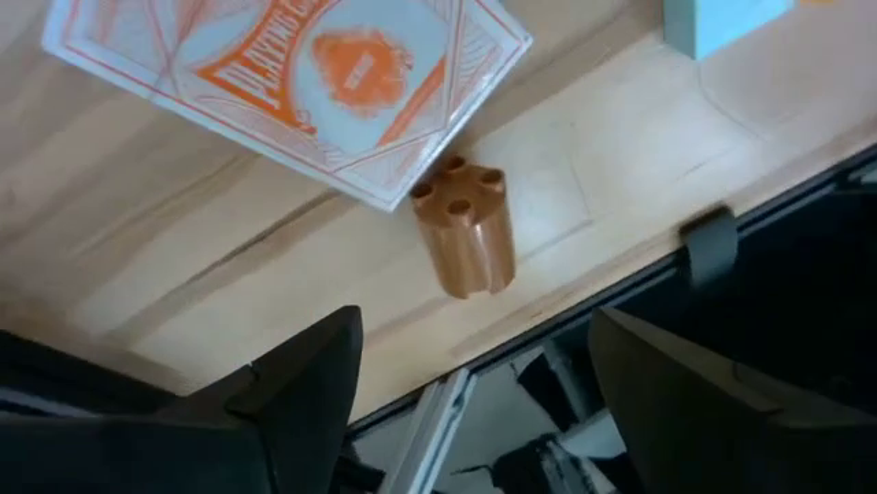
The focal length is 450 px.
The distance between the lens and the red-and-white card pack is 10.7 centimetres.
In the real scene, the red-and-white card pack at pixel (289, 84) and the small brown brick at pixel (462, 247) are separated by 7.1 centimetres, point to point.
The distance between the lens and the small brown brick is 14.7 centimetres.
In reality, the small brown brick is 3.0 centimetres wide.
